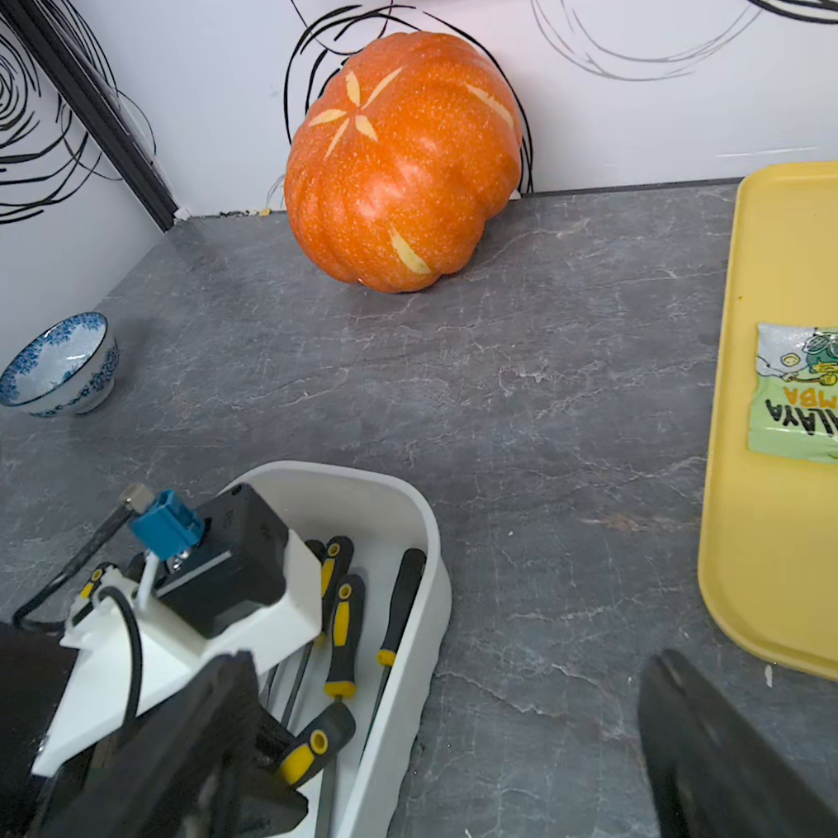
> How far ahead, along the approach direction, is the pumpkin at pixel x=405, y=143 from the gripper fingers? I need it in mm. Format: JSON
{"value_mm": 394}
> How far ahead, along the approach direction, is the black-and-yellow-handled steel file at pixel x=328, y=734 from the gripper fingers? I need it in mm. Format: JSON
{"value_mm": 86}
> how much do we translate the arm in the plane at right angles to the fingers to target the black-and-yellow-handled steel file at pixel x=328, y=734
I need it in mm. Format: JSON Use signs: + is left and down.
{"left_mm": 54, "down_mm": 156}
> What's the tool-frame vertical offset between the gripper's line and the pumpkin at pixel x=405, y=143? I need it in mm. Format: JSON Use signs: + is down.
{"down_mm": -38}
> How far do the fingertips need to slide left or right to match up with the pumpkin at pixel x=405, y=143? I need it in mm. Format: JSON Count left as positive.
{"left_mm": 36}
